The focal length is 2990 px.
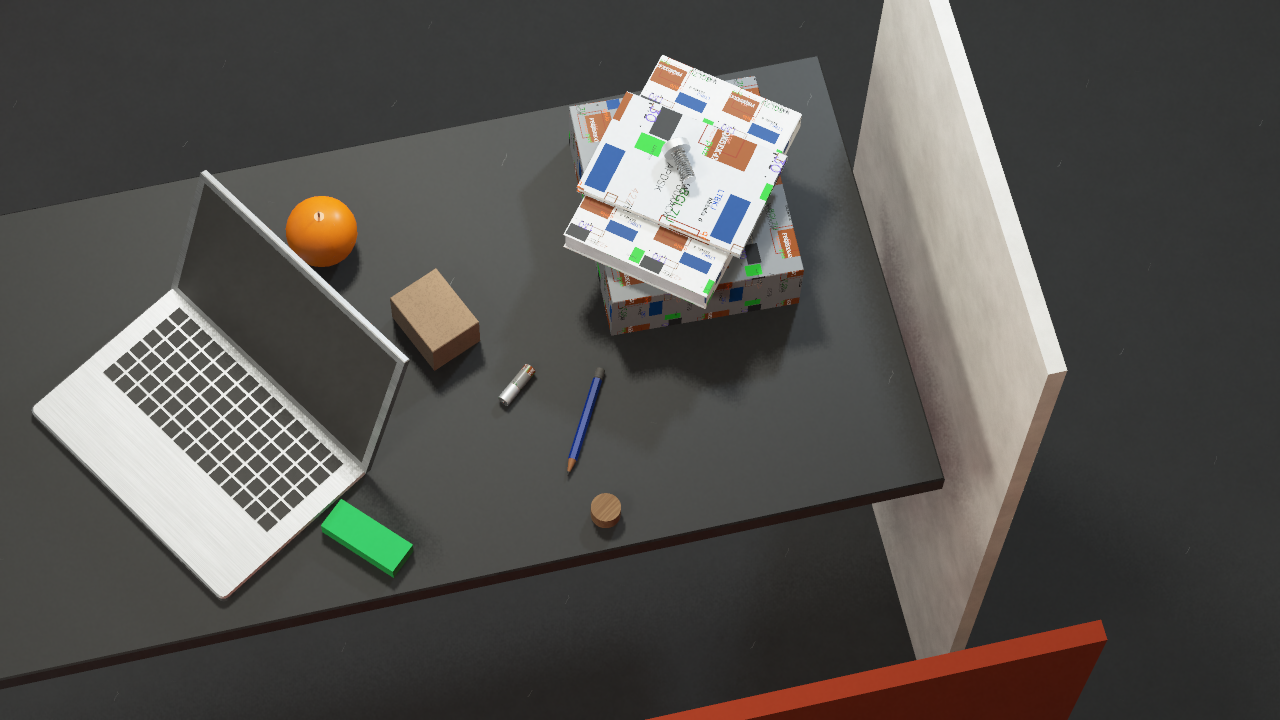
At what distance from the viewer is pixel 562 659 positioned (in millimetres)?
4009

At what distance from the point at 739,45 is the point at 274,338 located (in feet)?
4.539

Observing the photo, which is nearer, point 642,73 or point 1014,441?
point 1014,441

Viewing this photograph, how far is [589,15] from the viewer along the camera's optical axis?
4423mm

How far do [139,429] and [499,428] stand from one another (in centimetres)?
38.8

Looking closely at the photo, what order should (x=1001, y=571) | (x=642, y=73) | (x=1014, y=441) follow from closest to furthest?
(x=1014, y=441), (x=1001, y=571), (x=642, y=73)

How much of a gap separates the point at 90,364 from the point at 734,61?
4.674 feet

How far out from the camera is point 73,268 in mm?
3321

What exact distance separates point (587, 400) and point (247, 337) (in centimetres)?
37.5

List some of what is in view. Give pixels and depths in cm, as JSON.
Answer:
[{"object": "laptop", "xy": [231, 399], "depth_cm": 324.6}, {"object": "block", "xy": [367, 538], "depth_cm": 317.6}]

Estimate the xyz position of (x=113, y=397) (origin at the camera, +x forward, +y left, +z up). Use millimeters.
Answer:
(3245, 571, -41)

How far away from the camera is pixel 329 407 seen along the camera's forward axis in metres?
3.202

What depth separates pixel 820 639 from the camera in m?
4.028

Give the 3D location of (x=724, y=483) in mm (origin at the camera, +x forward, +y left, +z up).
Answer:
(3231, -91, -133)

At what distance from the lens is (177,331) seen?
327.8cm

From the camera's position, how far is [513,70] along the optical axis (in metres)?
4.382

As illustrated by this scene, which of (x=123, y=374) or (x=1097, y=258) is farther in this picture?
(x=1097, y=258)

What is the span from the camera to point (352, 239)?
129.65 inches
